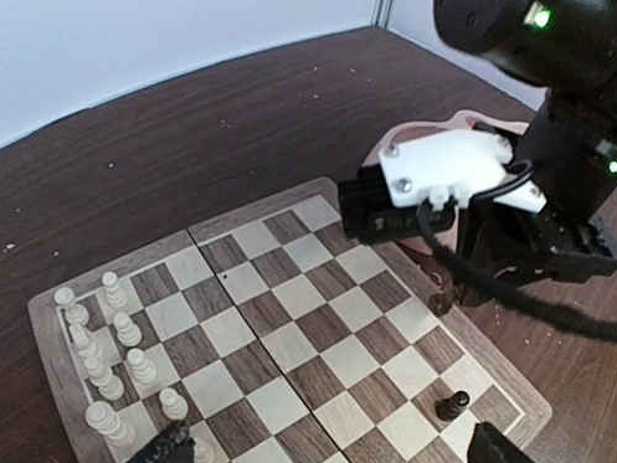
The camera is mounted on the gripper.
Prompt: How far back from the lens is the board at (293, 332)? A rough figure will do.
Response: Estimated at 11in.

Prompt: Taking 4in as the threshold, is the spot at (525, 242) beyond it from the camera? (yes/no)
Response: Yes.

Prompt: distance from the board at (293, 332) to the spot at (294, 442)? A rough figure will do.
Response: ~3in

Prompt: How much distance separates the camera from the spot at (517, 233)? A rough figure will do.
Response: Approximately 8in.

